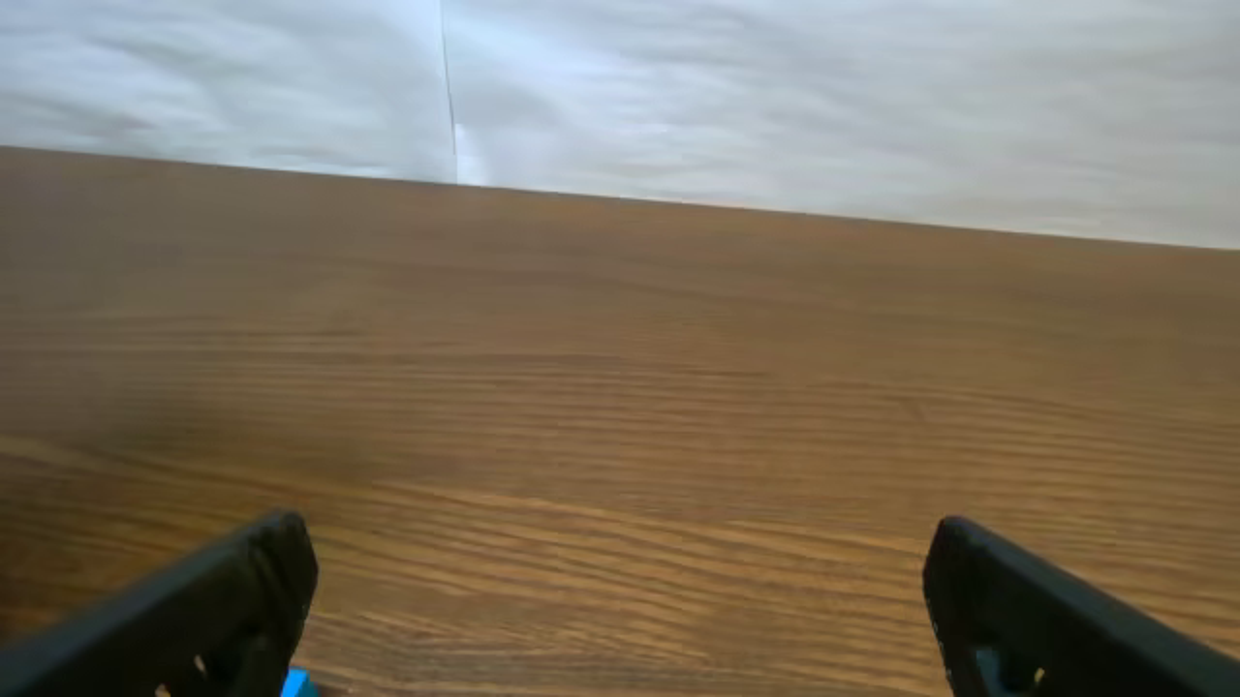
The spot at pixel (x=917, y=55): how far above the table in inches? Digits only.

5.6

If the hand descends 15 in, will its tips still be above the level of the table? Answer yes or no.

no

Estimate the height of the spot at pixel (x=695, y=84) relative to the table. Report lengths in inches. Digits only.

4.3

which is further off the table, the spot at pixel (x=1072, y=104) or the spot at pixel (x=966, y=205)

spot at pixel (x=1072, y=104)

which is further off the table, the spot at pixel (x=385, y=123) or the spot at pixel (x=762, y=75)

spot at pixel (x=762, y=75)

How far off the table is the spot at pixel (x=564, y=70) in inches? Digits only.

4.5

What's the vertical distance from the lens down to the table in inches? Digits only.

9.4

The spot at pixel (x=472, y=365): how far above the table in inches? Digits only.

0.0

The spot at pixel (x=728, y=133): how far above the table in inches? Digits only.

2.7

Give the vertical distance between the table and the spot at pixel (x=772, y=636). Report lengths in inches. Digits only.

0.0

